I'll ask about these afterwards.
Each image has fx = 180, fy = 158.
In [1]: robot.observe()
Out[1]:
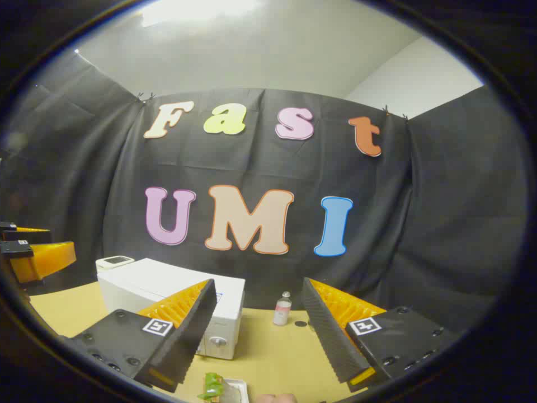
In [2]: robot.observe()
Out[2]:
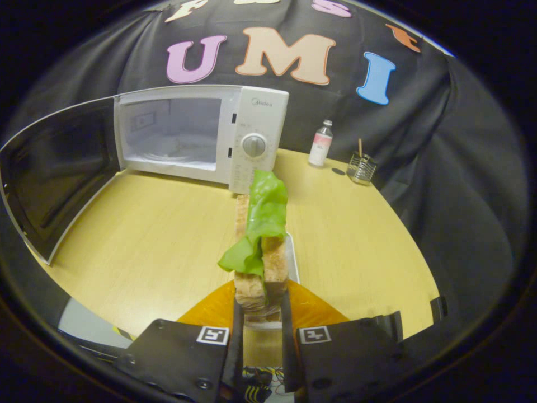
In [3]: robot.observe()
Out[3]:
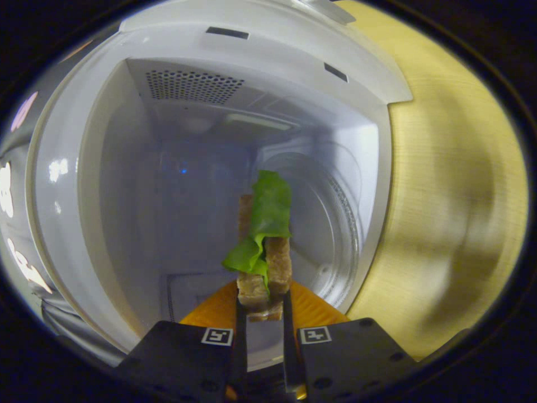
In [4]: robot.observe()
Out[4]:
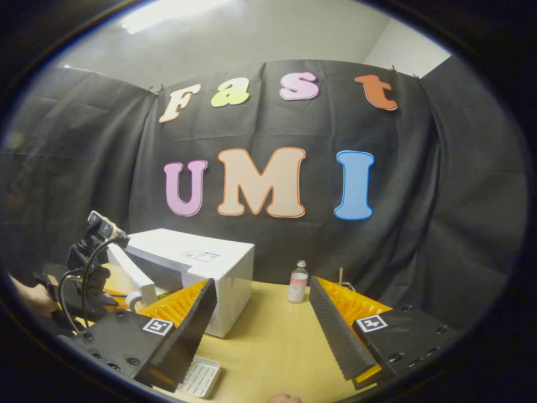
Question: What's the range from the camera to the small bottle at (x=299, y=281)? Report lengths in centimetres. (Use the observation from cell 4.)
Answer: about 53.4cm

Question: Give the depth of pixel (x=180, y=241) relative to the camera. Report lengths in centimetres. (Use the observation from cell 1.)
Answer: about 74.4cm

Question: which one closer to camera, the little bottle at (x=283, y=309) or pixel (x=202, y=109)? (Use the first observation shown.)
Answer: the little bottle at (x=283, y=309)

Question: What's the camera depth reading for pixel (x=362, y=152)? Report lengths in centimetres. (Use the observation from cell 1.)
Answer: about 78.8cm

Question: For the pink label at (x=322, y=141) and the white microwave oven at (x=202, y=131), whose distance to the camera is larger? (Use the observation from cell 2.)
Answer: the pink label

